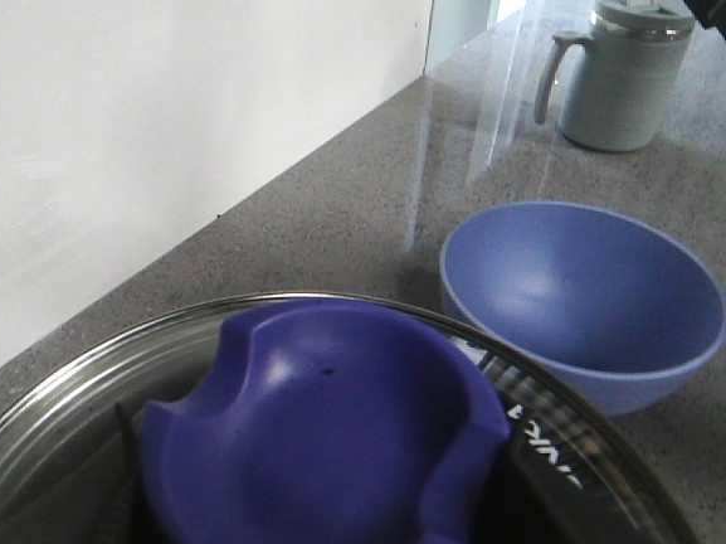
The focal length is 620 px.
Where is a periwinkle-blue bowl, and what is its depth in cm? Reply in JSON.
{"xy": [581, 286], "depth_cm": 40.5}
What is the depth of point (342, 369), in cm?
11.5
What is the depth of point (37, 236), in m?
0.353
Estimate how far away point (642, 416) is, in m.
0.355
